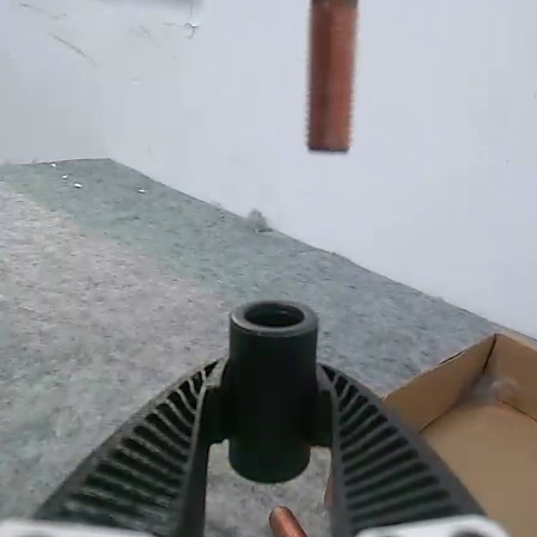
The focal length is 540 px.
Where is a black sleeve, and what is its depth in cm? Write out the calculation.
Location: (270, 386)
Edges: (268, 300), (271, 482)
Size in the image = √((271 − 268)² + (482 − 300)²) = 182 px
Real size ≈ 4.0 cm
Depth = focal length × real size / size in the image = 540 × 4.0 / 182 = 11.9 cm
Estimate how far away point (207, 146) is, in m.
0.60
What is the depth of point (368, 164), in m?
0.50
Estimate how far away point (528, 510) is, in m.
0.26
